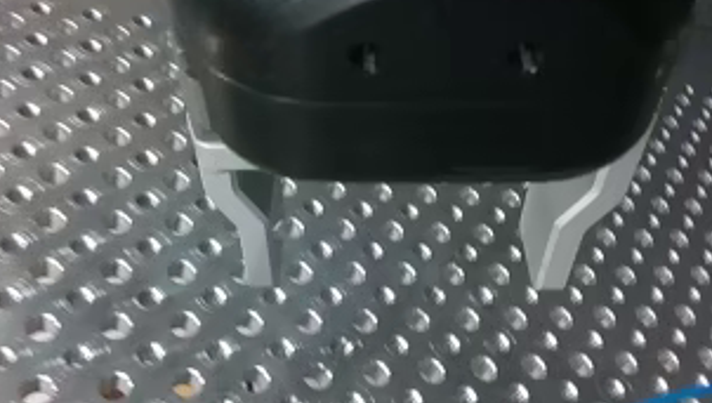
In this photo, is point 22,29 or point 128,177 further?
point 22,29

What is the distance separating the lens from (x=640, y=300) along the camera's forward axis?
0.947ft

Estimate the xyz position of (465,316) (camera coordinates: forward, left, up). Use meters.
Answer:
(0.259, -0.040, -0.042)

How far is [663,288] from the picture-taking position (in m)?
0.297

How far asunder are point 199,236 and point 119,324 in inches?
1.67

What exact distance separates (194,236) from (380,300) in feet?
0.226

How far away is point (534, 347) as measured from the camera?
257 mm

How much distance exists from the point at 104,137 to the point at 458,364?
0.150 metres

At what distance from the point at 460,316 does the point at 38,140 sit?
0.162m

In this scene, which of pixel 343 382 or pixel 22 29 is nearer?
pixel 343 382

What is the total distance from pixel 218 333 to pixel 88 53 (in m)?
0.135

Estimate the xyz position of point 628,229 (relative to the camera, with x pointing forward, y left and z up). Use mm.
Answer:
(315, -120, -13)

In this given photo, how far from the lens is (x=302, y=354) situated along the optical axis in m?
0.227

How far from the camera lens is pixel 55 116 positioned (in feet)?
0.859

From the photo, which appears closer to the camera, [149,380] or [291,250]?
[149,380]

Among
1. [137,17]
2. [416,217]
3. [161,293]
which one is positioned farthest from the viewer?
[137,17]

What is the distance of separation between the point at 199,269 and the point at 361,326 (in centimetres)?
5.8

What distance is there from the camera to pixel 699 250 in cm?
32.0

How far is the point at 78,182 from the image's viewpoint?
24.6 cm

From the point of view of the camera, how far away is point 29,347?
0.664ft

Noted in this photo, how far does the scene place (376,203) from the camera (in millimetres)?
280

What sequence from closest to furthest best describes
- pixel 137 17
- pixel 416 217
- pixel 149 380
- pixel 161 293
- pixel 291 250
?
pixel 149 380 < pixel 161 293 < pixel 291 250 < pixel 416 217 < pixel 137 17

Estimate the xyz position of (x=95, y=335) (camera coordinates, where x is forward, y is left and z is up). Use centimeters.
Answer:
(21.1, 7.7, -4.0)
